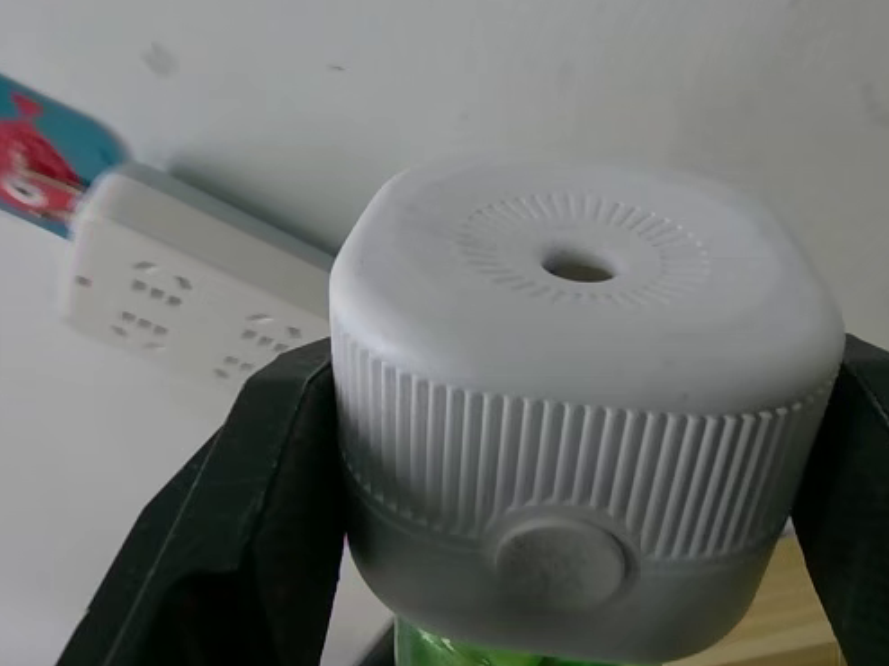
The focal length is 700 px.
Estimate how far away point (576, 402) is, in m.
0.06
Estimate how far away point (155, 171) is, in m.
0.23
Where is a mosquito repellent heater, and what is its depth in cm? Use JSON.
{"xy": [582, 382], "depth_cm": 6.4}
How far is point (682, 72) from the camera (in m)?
0.19
